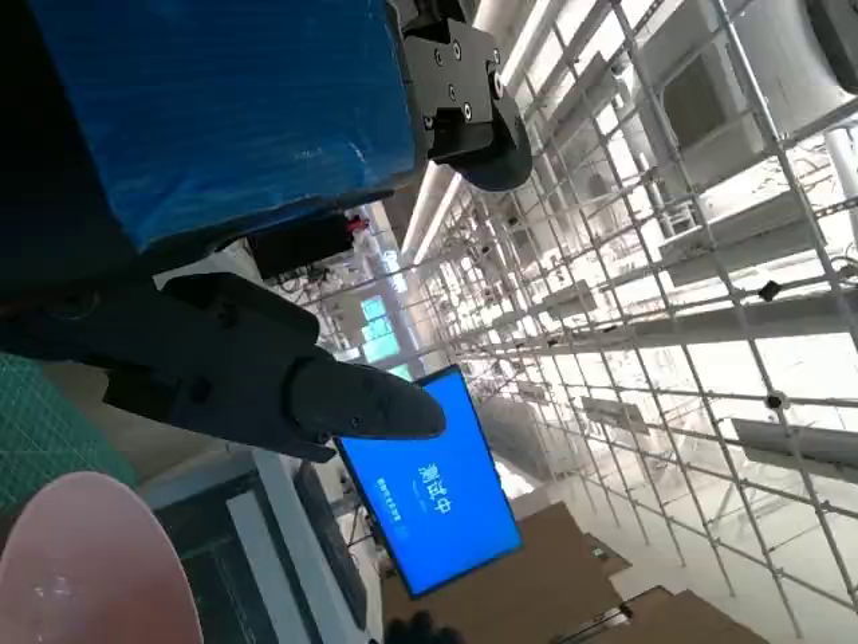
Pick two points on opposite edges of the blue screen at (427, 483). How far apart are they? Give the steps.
Physical size ≈ 33.3 cm
Edges: (366, 510), (491, 456)
Size in the image = √((491 - 366)² + (510 - 456)²) = 136 px
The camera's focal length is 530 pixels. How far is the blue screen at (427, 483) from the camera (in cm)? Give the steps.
Depth = focal length · physical size / size in the image = 530 · 33.3 / 136 = 129.8 cm
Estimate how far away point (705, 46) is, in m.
2.555
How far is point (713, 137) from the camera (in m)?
2.730
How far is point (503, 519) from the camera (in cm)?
132.7
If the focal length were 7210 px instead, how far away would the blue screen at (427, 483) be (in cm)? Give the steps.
Depth = focal length · physical size / size in the image = 7210 · 33.3 / 136 = 1765.4 cm
